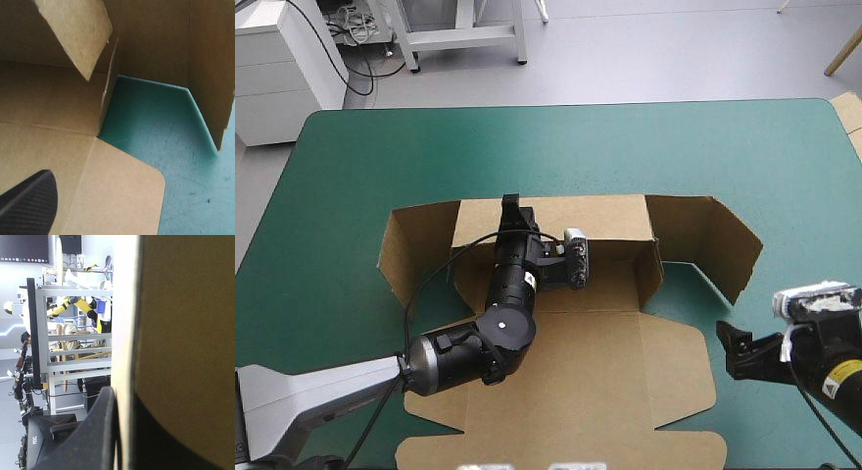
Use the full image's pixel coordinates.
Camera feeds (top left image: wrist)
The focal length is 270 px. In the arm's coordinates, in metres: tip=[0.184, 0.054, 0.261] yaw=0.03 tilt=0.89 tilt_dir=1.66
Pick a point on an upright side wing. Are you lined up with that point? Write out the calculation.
Upright side wing: at (215, 60)
Where the gripper would land if lowered vertically: (165, 231)
Gap right in the image ≈ 0.044 m
Gap up in the image ≈ 0.120 m
Image right, in the arm's axes = (cos(yaw), sin(yaw)) = (cos(0.03), sin(0.03)) = (1.000, 0.030)
Image up, in the arm's axes = (-sin(yaw), cos(yaw)) = (-0.030, 1.000)
Move = gap right × image right + gap up × image up = 0.044 × (1.000, 0.030) + 0.120 × (-0.030, 1.000) = (0.040, 0.121) m
Goal = tip + move = (0.184, 0.054) + (0.040, 0.121) = (0.224, 0.175) m
Distance to move = √(0.040² + 0.121²) = 0.127 m
Lined up (within 0.02 m)? 0.127 ≥ 0.02, so no
